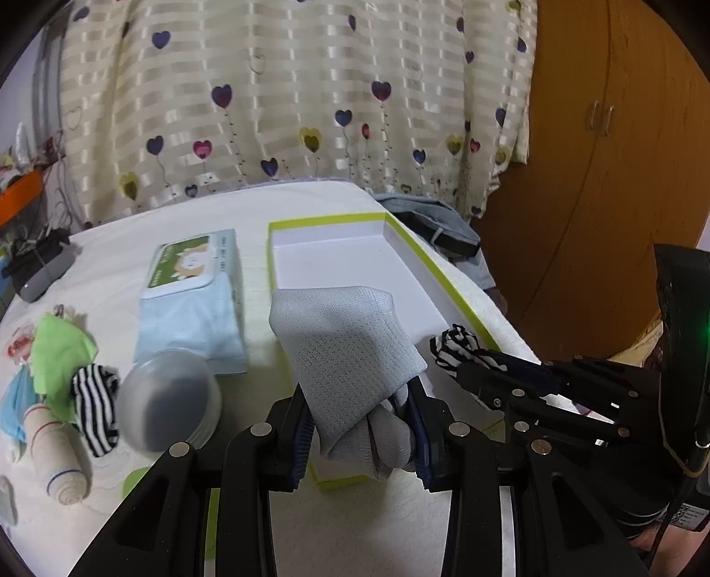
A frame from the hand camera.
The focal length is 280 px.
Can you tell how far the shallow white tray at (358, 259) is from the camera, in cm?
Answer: The shallow white tray at (358, 259) sits about 32.2 cm away.
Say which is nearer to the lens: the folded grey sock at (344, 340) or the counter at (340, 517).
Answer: The folded grey sock is the nearer one.
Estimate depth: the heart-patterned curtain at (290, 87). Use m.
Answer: 0.535 m or so.
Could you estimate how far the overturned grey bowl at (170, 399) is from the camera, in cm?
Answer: It's 12.1 cm away.
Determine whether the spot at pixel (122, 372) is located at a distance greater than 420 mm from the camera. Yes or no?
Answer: No
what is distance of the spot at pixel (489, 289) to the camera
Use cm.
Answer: Around 72.6 cm.
